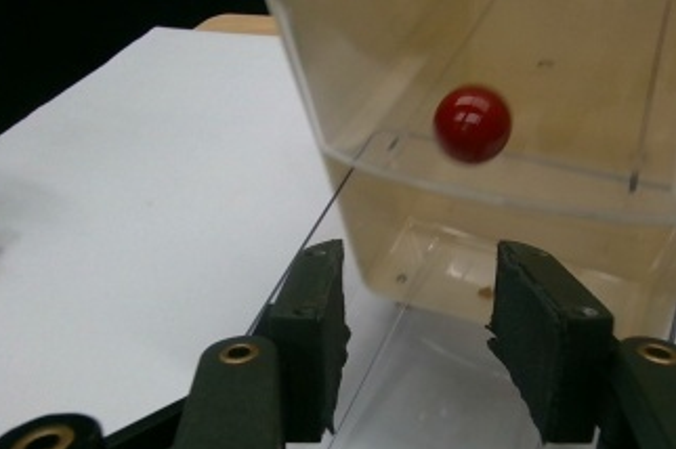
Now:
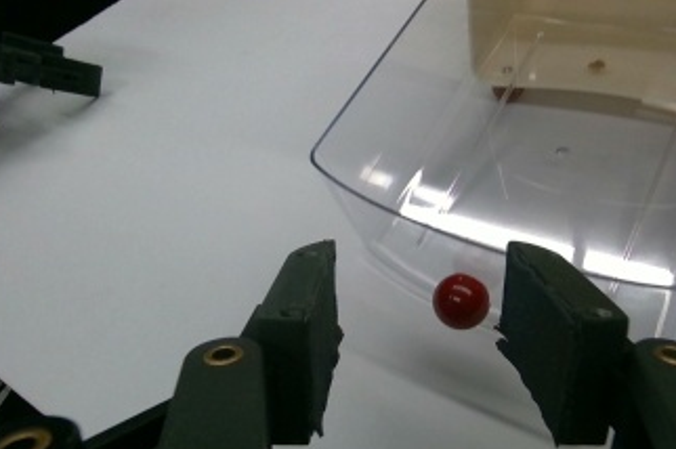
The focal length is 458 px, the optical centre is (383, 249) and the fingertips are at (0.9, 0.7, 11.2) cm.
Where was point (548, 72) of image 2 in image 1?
[438, 295]
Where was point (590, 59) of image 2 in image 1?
[481, 286]
